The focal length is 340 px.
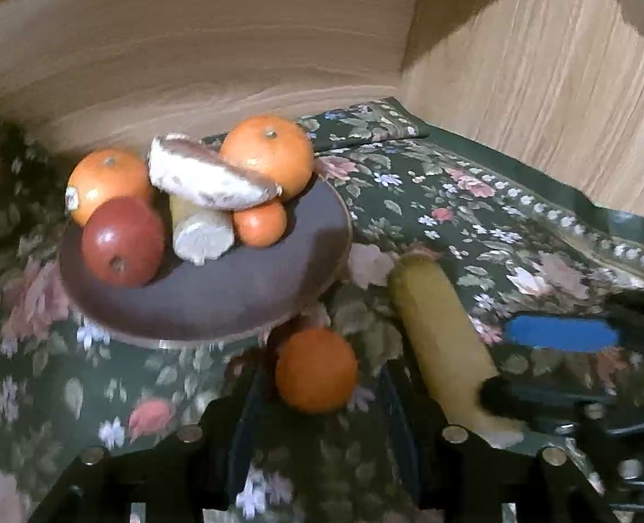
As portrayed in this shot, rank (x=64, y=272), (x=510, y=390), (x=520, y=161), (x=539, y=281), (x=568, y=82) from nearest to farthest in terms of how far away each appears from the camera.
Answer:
(x=510, y=390)
(x=64, y=272)
(x=539, y=281)
(x=568, y=82)
(x=520, y=161)

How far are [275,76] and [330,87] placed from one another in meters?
0.082

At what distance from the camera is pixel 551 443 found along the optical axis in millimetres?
129

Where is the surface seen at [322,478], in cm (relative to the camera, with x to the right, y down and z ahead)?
(0.0, 9.0, 12.1)

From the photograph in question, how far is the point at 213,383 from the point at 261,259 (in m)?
0.084

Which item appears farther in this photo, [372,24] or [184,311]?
[372,24]

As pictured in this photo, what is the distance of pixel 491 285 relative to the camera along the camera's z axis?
0.214 meters

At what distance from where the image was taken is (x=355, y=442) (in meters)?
0.135

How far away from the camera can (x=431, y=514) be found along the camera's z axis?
109 millimetres

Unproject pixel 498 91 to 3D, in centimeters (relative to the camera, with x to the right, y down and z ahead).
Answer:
(20.3, -20.1, 32.1)

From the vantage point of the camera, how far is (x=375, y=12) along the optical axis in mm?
340

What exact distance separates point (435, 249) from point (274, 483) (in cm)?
19.1

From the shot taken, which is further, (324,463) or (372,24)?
(372,24)

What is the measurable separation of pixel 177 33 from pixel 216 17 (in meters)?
0.041

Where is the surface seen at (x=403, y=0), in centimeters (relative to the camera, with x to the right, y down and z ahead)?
(10.5, -34.6, 34.2)

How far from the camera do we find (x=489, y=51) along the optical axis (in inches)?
12.07

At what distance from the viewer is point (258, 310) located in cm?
17.3

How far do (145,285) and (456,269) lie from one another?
0.202m

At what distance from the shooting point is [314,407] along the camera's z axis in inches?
5.03

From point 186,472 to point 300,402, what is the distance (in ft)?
0.235

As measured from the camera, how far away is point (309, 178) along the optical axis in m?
0.236

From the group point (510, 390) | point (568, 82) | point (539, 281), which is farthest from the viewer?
point (568, 82)

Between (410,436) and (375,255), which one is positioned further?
(375,255)
